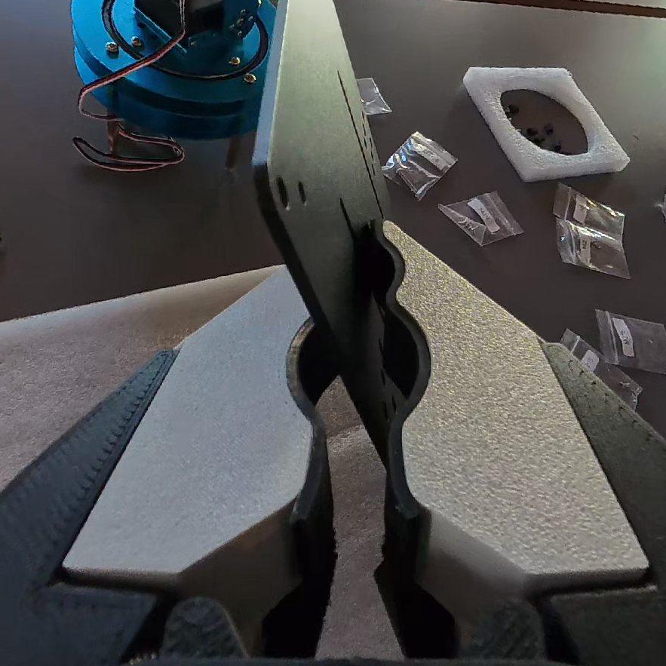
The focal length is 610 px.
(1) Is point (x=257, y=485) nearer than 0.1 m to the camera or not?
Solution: Yes.
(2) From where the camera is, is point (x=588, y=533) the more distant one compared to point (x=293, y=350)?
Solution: No.
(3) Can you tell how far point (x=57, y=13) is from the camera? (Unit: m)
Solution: Around 0.412 m.
